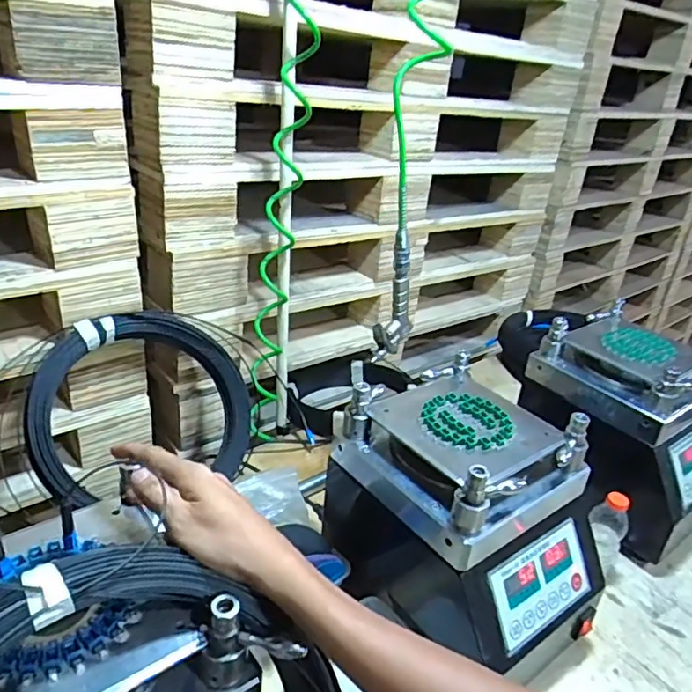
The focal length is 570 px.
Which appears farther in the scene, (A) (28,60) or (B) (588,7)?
(B) (588,7)

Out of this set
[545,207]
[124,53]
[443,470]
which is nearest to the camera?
[443,470]

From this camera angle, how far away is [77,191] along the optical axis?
0.766 meters

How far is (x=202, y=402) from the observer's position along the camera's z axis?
101.4cm

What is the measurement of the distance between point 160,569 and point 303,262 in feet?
3.061

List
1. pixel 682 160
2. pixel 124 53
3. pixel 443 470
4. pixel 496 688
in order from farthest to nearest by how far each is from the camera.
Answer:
pixel 682 160 → pixel 124 53 → pixel 443 470 → pixel 496 688

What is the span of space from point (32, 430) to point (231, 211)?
42.7cm

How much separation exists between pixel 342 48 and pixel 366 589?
111.0 cm

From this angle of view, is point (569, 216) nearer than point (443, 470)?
No

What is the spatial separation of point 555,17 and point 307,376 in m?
0.926

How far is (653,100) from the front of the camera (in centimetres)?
157.0

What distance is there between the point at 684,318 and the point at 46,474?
8.129ft

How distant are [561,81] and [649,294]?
119.4 centimetres

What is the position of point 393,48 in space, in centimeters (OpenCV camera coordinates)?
(8.5, -52.9, 102.1)

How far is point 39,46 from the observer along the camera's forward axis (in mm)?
672

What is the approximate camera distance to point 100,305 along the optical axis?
0.845 meters

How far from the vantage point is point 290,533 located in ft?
2.347

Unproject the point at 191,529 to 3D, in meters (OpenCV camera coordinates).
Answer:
(-0.108, 0.129, 0.402)

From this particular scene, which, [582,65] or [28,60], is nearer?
[28,60]

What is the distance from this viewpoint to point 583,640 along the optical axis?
708 millimetres

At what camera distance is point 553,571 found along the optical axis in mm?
630

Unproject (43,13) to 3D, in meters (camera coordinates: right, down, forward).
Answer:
(-0.351, -0.386, 0.665)

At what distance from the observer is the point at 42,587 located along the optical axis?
34.3 centimetres
